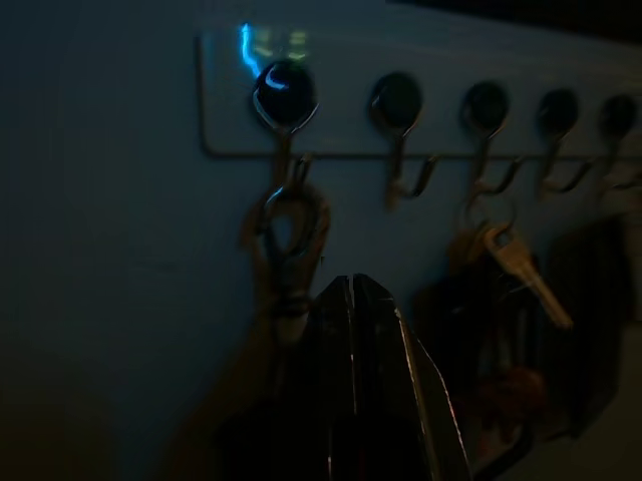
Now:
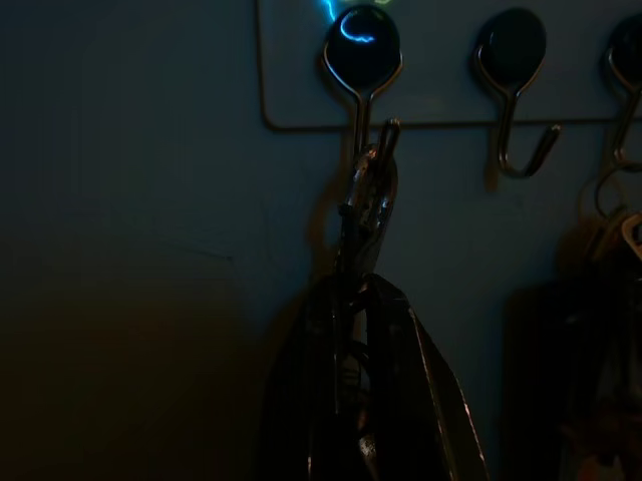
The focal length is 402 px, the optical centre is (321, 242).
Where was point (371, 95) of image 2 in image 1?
[292, 131]
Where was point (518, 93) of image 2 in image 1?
[404, 134]
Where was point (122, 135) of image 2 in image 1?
[75, 157]
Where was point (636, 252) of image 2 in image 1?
[496, 255]
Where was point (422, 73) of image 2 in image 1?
[333, 116]
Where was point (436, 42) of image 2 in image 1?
[343, 93]
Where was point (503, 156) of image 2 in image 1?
[397, 182]
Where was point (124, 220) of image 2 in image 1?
[73, 234]
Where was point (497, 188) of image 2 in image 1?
[393, 207]
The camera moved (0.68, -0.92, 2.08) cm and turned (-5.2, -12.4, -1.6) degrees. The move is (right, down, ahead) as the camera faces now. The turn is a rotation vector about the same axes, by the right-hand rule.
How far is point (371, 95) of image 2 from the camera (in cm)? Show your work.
Same point in image 1: (292, 131)
Lens distortion: small
Corrected for the turn = (292, 131) rotated by (5.2, 12.4, 1.6) degrees = (384, 90)
Shift in x = 384 - 371 = 13 px
Pixels from centre = 384 - 321 = 63 px
Depth = (focal length * move right - pixels from centre * move ahead) / shift = (402 * 0.68 - 63 * 2.08) / 13 = (273.36 - 131.04) / 13 = 142.32 / 13 = 10.9 cm
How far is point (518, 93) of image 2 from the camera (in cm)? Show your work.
Same point in image 1: (404, 134)
Lens distortion: small
Corrected for the turn = (404, 134) rotated by (5.2, 12.4, 1.6) degrees = (509, 88)
Shift in x = 509 - 518 = -9 px, too small to triangulate
Depth: about 11.0 cm
